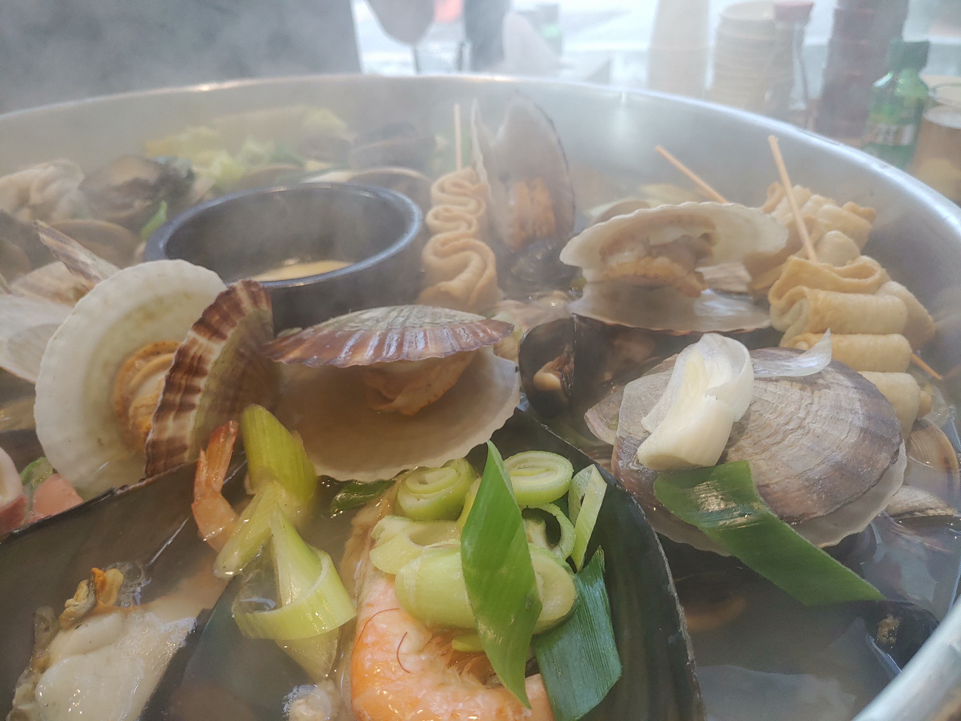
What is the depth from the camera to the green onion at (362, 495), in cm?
23.8
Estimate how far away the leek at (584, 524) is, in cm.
20.2
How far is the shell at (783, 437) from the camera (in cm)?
23.4
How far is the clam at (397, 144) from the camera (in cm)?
45.0
